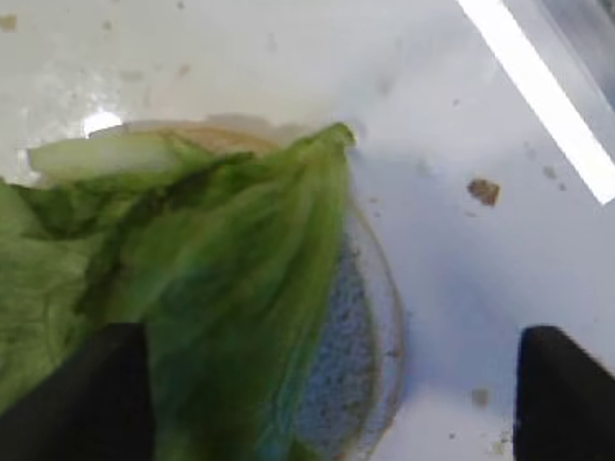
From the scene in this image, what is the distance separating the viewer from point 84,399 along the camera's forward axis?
97mm

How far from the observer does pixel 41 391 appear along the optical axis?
100 mm

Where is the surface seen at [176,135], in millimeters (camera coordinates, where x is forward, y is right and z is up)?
(165, -27, 19)

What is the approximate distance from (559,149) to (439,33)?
37 millimetres

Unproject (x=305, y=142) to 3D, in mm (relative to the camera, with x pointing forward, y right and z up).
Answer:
(168, -1, 19)

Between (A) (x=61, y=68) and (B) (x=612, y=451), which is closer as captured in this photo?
(B) (x=612, y=451)

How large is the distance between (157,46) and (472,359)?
0.330 feet

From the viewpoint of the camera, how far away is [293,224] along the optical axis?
0.478 ft

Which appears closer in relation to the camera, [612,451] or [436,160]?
[612,451]

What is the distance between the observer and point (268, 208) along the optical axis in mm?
144

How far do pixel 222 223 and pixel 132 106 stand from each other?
0.05m

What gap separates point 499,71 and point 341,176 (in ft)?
0.14

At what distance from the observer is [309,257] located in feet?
0.48

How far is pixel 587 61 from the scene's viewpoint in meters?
0.17

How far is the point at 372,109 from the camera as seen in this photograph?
0.576 feet

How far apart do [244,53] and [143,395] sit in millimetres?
85

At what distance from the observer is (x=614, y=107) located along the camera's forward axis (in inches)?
6.80

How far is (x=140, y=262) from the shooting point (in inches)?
5.51

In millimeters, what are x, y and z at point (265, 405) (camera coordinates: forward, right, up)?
(148, -7, -31)

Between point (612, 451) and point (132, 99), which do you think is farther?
point (132, 99)

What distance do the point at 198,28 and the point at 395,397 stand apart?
0.305ft
